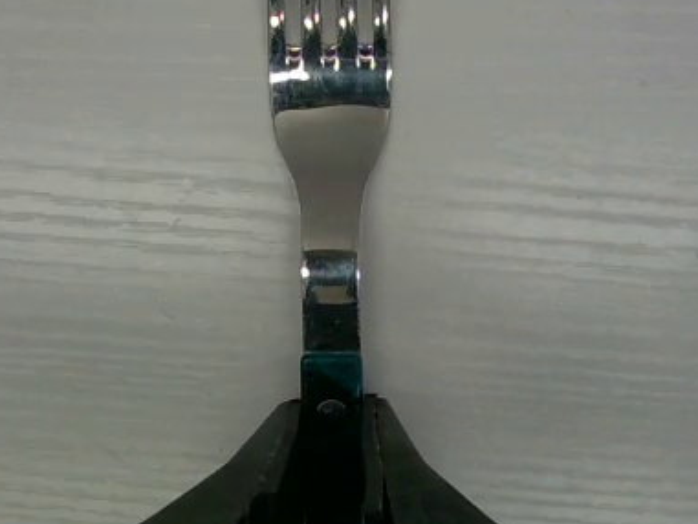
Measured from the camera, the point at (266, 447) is 11.3 centimetres away.
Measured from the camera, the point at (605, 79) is 14.4 centimetres away.
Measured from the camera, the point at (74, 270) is 14.5 centimetres away.
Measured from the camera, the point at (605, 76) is 14.4 centimetres away.
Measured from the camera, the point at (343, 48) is 13.9 centimetres away.
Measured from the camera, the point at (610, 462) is 14.6 centimetres away.
